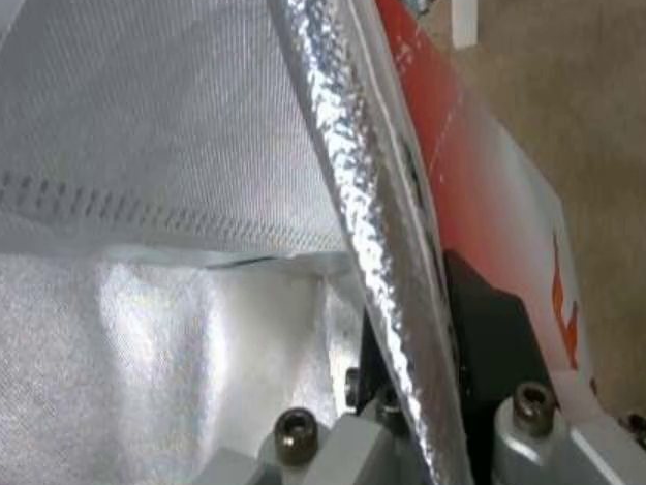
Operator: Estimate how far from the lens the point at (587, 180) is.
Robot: Roughly 31.4 in
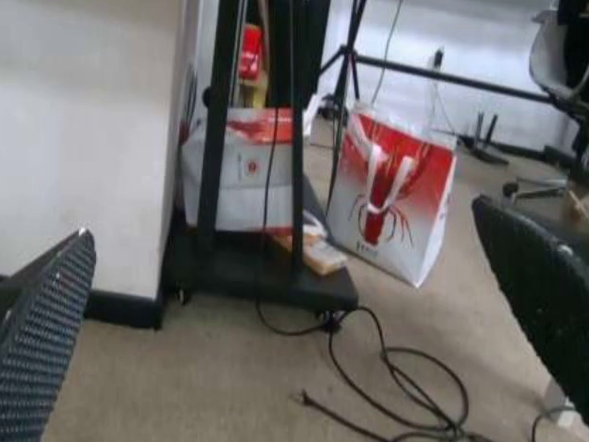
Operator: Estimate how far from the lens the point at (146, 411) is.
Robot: Roughly 28.6 in
